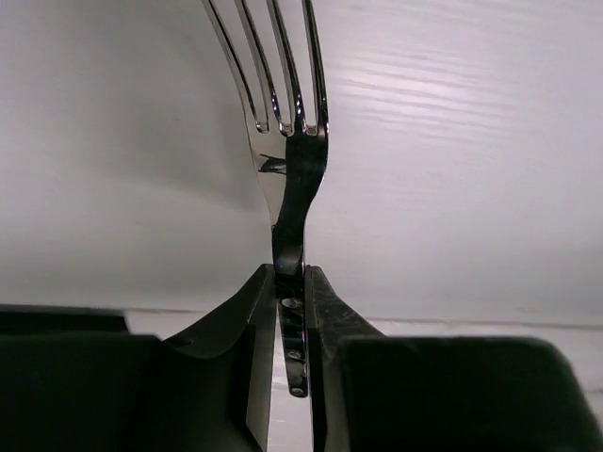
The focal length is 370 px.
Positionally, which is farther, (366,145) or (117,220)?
(117,220)

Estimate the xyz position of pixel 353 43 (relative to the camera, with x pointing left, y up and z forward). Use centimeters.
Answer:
(-1.6, 6.1, 11.9)

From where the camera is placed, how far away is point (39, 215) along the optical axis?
163 mm

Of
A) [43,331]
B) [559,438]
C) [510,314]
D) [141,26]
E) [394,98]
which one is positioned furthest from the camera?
[510,314]

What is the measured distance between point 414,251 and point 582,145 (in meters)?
0.086

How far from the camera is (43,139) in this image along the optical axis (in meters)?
0.137

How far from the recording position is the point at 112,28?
11.2cm

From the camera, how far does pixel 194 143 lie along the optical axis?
0.467 ft

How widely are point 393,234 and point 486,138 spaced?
61 millimetres

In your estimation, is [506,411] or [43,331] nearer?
[506,411]

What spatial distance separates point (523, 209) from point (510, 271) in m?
0.051

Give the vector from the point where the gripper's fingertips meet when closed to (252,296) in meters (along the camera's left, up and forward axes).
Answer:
(0.009, -0.002, -0.043)

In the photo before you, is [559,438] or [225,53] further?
[225,53]

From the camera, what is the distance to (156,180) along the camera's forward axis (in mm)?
154

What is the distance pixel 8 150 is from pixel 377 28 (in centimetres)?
14.2

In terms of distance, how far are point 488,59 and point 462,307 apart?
160 millimetres

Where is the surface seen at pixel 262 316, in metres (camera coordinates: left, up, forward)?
(0.011, -0.022, 0.096)

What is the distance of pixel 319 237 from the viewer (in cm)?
18.3

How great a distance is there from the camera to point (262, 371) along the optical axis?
0.315 feet

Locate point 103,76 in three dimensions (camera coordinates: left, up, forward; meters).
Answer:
(0.067, 0.052, 0.122)

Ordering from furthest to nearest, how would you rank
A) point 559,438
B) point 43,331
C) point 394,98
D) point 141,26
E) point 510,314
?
point 510,314, point 43,331, point 394,98, point 141,26, point 559,438

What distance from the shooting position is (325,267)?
7.90 inches

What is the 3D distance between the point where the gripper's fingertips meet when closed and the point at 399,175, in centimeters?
6.3

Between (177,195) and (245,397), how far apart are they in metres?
0.109

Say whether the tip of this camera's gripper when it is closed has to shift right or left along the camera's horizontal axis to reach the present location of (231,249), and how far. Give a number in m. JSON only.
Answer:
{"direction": "left", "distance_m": 0.031}

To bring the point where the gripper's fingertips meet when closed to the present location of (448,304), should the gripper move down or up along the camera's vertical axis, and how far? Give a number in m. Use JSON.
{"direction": "down", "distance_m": 0.030}

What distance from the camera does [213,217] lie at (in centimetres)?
17.0
